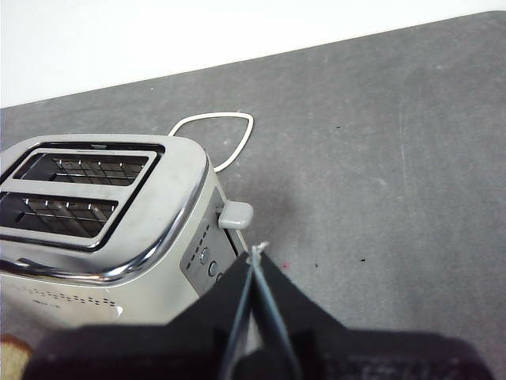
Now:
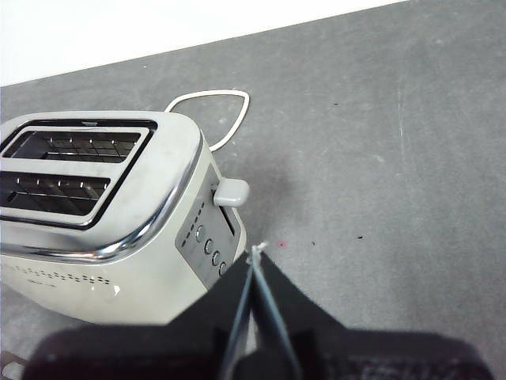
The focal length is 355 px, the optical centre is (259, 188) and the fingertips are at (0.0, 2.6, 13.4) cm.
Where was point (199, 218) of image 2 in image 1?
[204, 240]
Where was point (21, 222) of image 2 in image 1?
[29, 243]
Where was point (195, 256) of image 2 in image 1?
[199, 279]
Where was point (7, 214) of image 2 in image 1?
[14, 234]
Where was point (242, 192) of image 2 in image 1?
[246, 215]
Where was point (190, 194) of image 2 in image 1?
[195, 216]
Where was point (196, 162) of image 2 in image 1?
[202, 186]
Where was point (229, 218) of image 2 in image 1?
[233, 240]
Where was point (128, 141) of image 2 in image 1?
[136, 164]
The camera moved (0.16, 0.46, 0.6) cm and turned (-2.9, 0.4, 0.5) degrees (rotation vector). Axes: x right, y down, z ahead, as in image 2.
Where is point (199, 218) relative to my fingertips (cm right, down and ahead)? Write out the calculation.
Match in image 1: (204, 240)
Lens distortion: small
Corrected for the turn = (204, 240) rotated by (2.9, -0.4, -0.5) degrees = (202, 222)
Disparity in y = 222 - 218 = 4 px, too small to triangulate
Depth ≈ 29.3 cm
Right of the camera = (x - centre x) · depth / focal length = (199 - 259) · 29.3 / 355 = -5.0 cm
Down from the camera = (y - centre y) · depth / focal length = (218 - 188) · 29.3 / 355 = 2.5 cm
Offset = (right, down, depth) - fingertips = (-5.0, 2.5, 29.3) - (0.0, 2.6, 13.4) = (-5.0, -0.1, 15.9) cm
Between the fingers? no
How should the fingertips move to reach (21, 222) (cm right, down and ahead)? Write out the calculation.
Match in image 1: (29, 243)
Lens distortion: small
Corrected for the turn = (29, 243) rotated by (2.9, -0.4, -0.5) degrees = (27, 227)
Disparity in x = 27 - 21 = 6 px, too small to triangulate
Depth ≈ 27.2 cm
Right of the camera ≈ -18.0 cm
Down from the camera ≈ 2.6 cm
Offset = (right, down, depth) - fingertips = (-18.0, 2.6, 27.2) - (0.0, 2.6, 13.4) = (-18.0, 0.0, 13.8) cm
Between the fingers? no
